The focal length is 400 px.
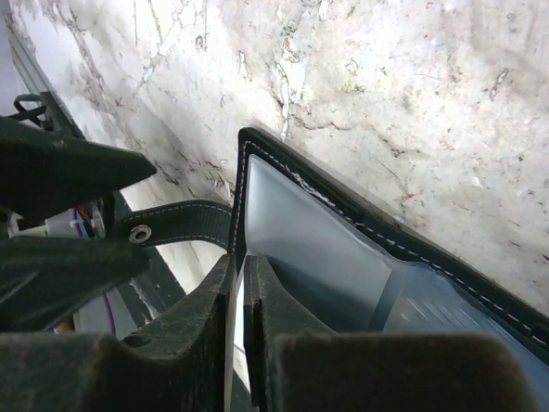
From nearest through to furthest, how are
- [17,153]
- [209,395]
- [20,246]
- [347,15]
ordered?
[209,395], [347,15], [20,246], [17,153]

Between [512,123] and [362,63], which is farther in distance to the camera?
[362,63]

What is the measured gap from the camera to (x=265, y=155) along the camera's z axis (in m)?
0.13

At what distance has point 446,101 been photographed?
8.5 cm

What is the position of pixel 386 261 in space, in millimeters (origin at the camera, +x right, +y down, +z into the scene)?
(28, 14, 102)

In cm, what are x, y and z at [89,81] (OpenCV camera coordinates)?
(-13.6, -9.2, 29.1)

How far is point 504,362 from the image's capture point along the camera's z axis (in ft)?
0.11

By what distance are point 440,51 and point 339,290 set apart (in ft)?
0.22

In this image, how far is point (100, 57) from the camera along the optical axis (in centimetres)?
25.6

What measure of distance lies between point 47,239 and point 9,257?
0.01 metres

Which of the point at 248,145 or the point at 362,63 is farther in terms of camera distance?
the point at 248,145

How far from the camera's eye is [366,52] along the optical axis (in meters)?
0.10

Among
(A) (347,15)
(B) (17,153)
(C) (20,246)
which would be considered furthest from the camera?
(B) (17,153)

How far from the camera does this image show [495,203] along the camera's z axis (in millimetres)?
82

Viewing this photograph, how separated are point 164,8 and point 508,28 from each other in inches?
5.64

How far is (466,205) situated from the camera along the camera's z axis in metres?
0.09

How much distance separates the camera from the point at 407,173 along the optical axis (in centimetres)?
9.7

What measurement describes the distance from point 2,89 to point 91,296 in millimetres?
570

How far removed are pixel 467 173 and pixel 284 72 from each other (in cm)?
6.2

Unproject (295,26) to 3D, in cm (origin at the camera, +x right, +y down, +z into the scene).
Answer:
(0.6, -5.0, 11.4)

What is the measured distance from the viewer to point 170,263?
0.25 meters

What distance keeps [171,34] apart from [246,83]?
0.06 metres

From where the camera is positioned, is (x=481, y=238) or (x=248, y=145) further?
(x=248, y=145)
